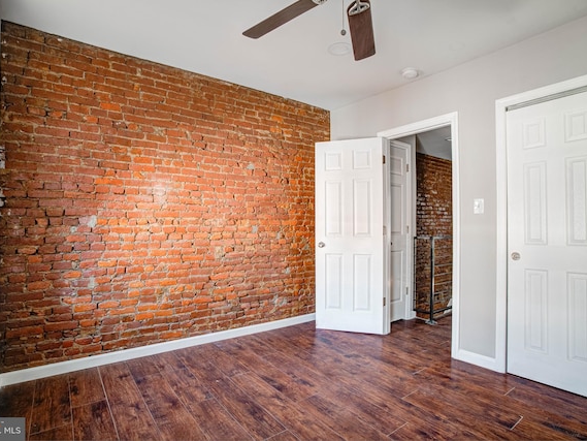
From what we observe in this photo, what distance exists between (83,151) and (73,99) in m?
0.41

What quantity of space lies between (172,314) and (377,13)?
2937 millimetres

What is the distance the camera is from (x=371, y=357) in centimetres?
297

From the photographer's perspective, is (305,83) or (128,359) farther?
(305,83)

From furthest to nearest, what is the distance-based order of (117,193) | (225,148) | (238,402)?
(225,148) → (117,193) → (238,402)

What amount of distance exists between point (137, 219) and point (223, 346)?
1427 mm

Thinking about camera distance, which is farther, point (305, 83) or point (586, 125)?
point (305, 83)

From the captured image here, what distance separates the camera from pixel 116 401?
2.18 m

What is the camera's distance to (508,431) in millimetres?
1932

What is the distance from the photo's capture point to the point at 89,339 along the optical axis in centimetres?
266

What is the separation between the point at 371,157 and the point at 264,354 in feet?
7.51

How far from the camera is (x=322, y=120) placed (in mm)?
4271

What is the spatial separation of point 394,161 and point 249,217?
191 centimetres

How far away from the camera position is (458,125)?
302 centimetres

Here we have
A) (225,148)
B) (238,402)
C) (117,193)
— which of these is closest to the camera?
(238,402)

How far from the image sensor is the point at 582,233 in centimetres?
237

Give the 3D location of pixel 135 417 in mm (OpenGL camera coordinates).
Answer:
(-959, -1195, -2005)

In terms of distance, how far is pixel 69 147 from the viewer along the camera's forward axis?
2587mm

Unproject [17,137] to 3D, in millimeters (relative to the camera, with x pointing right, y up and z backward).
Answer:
(-2018, 602, -2386)

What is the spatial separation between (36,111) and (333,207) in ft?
9.29

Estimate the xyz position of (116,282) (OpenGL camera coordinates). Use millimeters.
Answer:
(-1491, -520, -2771)

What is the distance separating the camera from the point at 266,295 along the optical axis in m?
3.72
